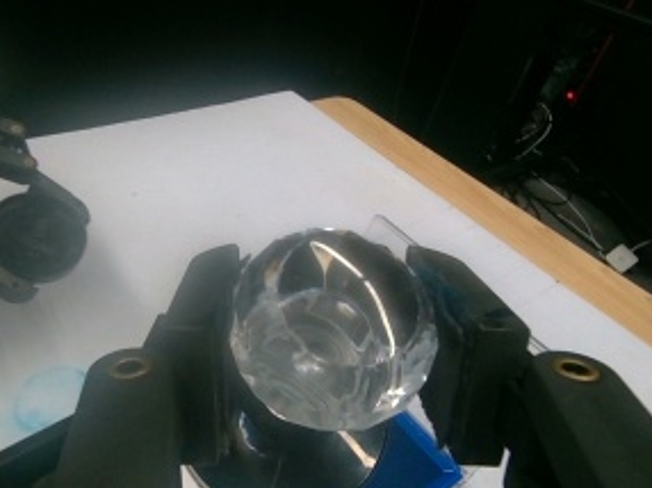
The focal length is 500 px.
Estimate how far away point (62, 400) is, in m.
0.29
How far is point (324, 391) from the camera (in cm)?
8.3
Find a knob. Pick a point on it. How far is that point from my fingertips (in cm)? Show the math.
Where the fingertips would meet: pixel (320, 302), depth ~ 11.2 cm
Knob: pixel (329, 327), depth ~ 8.5 cm
Forward = object depth - fingertip depth = 8.5 - 11.2 = -2.7 cm
Right of the fingertips ~ -0.1 cm
Down from the fingertips ~ 0.3 cm
Straight-line distance = sqrt(forward**2 + right**2 + down**2) = sqrt((-2.7)**2 + (-0.1)**2 + 0.3**2) = 2.7 cm
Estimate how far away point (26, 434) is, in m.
0.27
